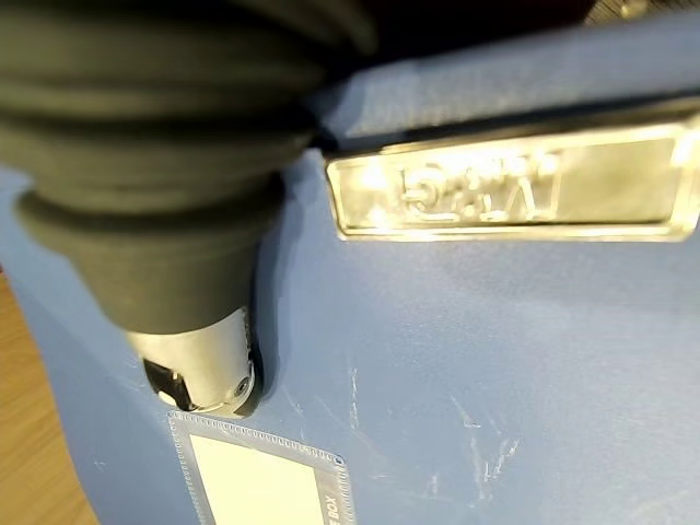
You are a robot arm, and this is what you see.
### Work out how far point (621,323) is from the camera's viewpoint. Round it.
Depth: 3 in.

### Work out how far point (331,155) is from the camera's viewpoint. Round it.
Depth: 3 in.

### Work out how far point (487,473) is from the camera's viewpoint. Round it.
Depth: 4 in.

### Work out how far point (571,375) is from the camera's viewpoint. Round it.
Depth: 3 in.

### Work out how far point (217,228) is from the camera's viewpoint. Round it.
Depth: 3 in.

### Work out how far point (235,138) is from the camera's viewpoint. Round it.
Depth: 3 in.

